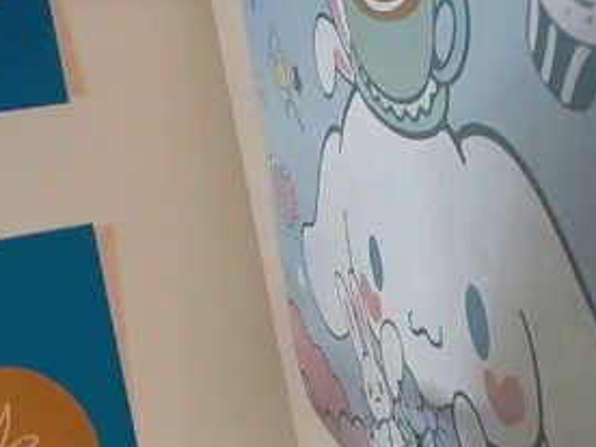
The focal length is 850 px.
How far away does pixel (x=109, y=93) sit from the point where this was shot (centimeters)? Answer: Estimated at 76.6 cm.
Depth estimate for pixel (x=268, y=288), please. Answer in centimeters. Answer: About 76.2 cm.
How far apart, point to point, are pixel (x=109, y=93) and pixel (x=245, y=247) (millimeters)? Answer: They're about 179 mm apart.
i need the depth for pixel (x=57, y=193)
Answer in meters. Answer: It's roughly 0.747 m from the lens.
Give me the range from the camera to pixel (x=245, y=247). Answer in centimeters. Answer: The camera is 77.1 cm from pixel (x=245, y=247).
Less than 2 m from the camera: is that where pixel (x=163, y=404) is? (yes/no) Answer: yes
